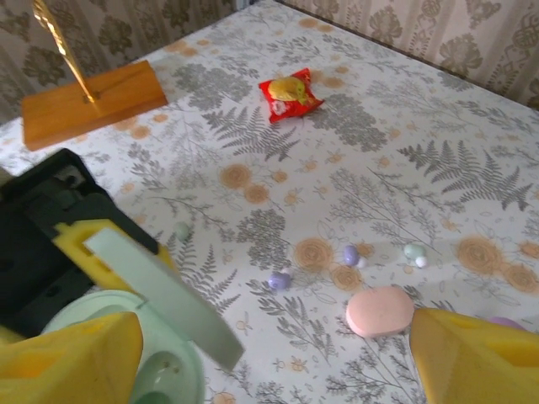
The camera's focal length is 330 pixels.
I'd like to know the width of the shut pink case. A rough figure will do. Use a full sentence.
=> The shut pink case is roughly 40mm across.
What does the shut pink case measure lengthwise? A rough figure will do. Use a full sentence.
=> From one end to the other, the shut pink case is roughly 63mm.
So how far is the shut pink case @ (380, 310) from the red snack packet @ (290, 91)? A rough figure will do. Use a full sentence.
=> The distance of the shut pink case from the red snack packet is about 329mm.
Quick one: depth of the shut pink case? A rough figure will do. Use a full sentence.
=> The shut pink case is at a depth of 290mm.
